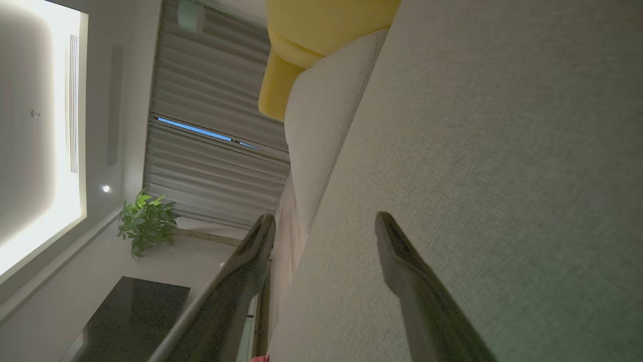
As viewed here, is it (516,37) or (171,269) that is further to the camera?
(171,269)

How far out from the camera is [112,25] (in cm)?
260.9

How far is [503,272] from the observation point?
124 mm

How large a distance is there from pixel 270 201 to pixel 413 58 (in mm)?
4038

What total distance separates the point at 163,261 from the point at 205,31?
2.969 m

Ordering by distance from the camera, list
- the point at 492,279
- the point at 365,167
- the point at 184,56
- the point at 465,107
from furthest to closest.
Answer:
the point at 184,56 > the point at 365,167 > the point at 465,107 > the point at 492,279

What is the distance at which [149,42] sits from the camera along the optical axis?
3010 millimetres

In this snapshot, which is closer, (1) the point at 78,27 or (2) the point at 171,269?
(1) the point at 78,27

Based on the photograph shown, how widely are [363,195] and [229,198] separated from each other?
410.6 centimetres

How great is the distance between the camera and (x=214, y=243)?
3.643 m

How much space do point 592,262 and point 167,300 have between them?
10.570 ft

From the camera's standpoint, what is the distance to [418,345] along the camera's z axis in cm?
6.5

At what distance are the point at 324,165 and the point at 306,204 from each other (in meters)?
0.131

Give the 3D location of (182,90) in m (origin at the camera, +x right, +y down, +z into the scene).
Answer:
(-1.899, -1.503, 3.327)

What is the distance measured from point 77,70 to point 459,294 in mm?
3546

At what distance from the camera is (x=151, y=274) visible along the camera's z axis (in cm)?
289.2

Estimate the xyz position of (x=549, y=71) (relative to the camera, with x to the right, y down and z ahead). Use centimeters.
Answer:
(11.8, -6.7, 12.2)

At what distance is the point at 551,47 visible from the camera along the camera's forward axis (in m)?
0.123

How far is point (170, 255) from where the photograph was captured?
3250mm

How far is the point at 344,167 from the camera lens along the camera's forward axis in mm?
365

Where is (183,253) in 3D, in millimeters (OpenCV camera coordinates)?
(-1891, 712, 3357)

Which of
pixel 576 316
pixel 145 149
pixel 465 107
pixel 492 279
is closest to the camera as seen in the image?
pixel 576 316

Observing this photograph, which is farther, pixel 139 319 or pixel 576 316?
pixel 139 319
